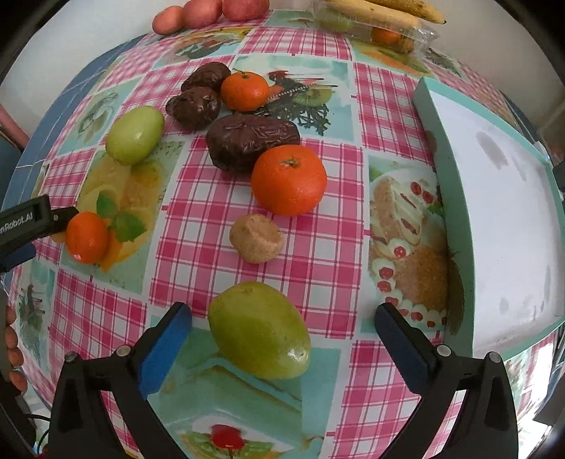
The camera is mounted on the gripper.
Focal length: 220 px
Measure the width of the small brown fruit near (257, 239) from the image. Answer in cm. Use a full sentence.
A gripper closing on the small brown fruit near (257, 239) needs an opening of about 2.3 cm.
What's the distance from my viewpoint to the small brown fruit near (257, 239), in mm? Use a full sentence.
The z-distance from the camera to the small brown fruit near (257, 239) is 97 mm.
